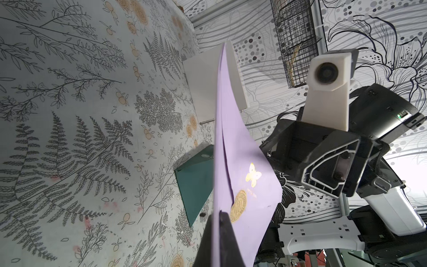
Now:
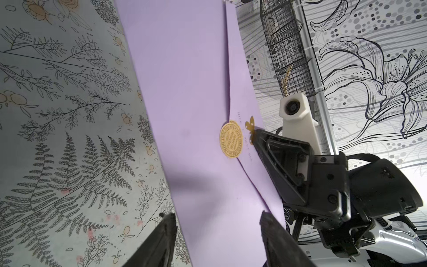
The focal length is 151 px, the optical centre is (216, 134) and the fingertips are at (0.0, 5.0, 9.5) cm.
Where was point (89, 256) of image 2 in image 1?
[87, 246]
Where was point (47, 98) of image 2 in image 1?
[25, 70]
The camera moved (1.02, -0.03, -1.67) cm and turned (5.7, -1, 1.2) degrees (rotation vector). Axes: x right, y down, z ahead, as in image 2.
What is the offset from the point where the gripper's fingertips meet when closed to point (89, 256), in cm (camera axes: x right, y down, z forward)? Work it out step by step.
In image 1: (87, 246)
Lens distortion: small
Corrected for the turn = (87, 246) rotated by (-5.7, 1, -1.2) degrees = (83, 272)
Parallax in y = 272 - 256 = 16 px
Pixels from centre = 272 - 134 = 138 px
Depth = (focal length * move down - pixels from centre * move ahead) / parallax = (151 * (-0.03) - 138 * (-1.67)) / 16 = (-4.53 - (-230.46)) / 16 = 225.93 / 16 = 14.1 cm
Right of the camera ~ -11.9 cm
Down from the camera ~ 10.8 cm
From the fingertips = (right, down, depth) - fingertips = (-11.9, 10.8, 14.1) - (0.0, 5.0, 9.5) = (-11.9, 5.8, 4.6) cm
Between the fingers? no
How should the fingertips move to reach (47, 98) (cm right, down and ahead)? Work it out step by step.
In image 1: (25, 70)
Lens distortion: small
Corrected for the turn = (25, 70) rotated by (-5.7, 1, -1.2) degrees = (37, 92)
Parallax in x = 37 - 47 = -10 px
Pixels from centre = 37 - 216 = -179 px
Depth = (focal length * move right - pixels from centre * move ahead) / parallax = (151 * 1.02 - (-179) * (-1.67)) / (-10) = (154.02 - 298.93) / (-10) = -144.91 / (-10) = 14.5 cm
Right of the camera ~ -16.3 cm
Down from the camera ~ -3.2 cm
From the fingertips = (right, down, depth) - fingertips = (-16.3, -3.2, 14.5) - (0.0, 5.0, 9.5) = (-16.3, -8.2, 5.0) cm
Between the fingers? no
